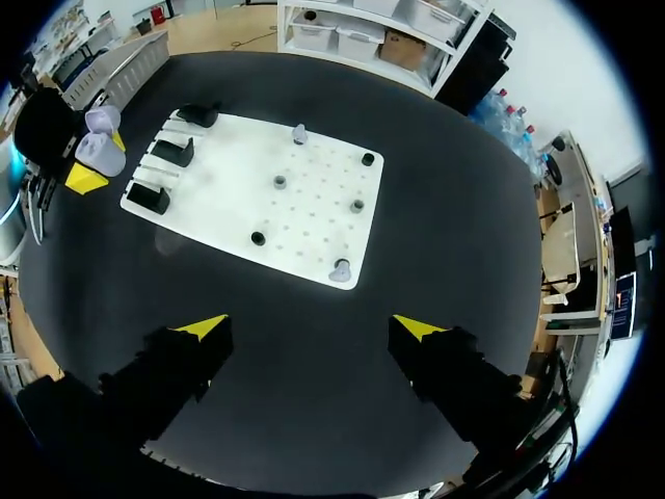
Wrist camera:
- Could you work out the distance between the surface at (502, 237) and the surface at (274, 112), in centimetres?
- approx 37.1 cm
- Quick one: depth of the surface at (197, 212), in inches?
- Its depth is about 7.9 in.
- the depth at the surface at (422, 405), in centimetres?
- It's 18.7 cm away.
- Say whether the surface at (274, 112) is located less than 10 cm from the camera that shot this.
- no
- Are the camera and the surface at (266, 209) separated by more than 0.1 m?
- yes
